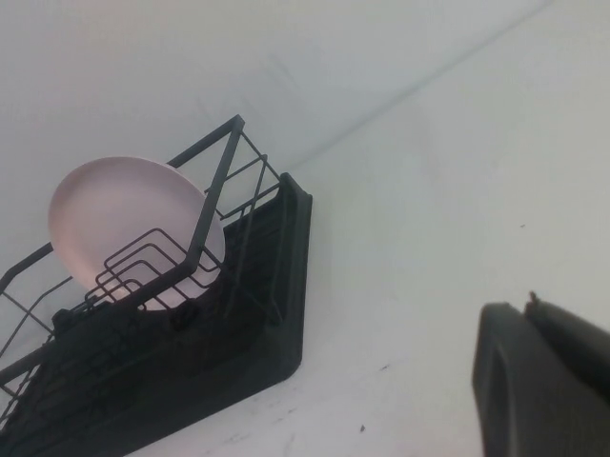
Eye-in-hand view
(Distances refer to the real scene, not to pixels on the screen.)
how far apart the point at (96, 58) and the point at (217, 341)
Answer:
0.423 metres
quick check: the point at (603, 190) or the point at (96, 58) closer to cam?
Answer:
The point at (603, 190)
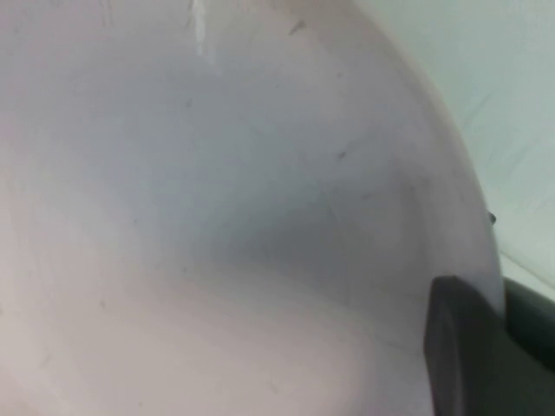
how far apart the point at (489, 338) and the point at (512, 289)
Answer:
0.023 metres
